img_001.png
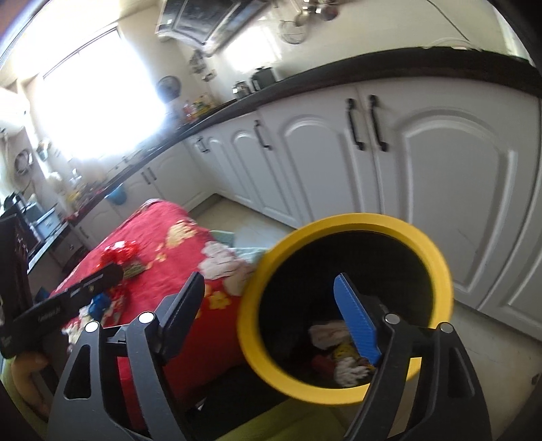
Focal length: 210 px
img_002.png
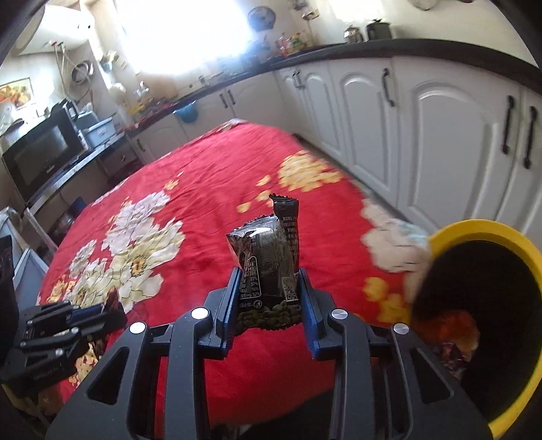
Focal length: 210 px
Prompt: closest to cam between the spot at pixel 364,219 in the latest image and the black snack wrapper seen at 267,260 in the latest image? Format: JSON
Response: {"estimate": "black snack wrapper seen at 267,260 in the latest image"}

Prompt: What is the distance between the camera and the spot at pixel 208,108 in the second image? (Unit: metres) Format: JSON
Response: {"estimate_m": 1.38}

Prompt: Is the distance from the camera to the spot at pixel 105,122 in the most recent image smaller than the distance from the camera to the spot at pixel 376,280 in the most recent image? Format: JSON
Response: {"estimate": false}

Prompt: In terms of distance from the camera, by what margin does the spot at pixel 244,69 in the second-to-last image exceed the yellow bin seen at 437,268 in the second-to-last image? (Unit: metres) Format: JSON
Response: {"estimate_m": 1.07}

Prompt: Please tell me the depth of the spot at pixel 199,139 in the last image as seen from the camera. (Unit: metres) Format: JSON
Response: {"estimate_m": 0.62}

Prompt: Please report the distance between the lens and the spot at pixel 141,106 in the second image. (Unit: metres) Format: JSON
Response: {"estimate_m": 1.51}

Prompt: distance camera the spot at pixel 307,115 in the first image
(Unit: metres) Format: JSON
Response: {"estimate_m": 0.50}

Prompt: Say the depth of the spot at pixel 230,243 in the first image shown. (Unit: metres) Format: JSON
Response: {"estimate_m": 0.39}

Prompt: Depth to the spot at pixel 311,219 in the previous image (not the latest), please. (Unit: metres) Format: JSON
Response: {"estimate_m": 0.84}

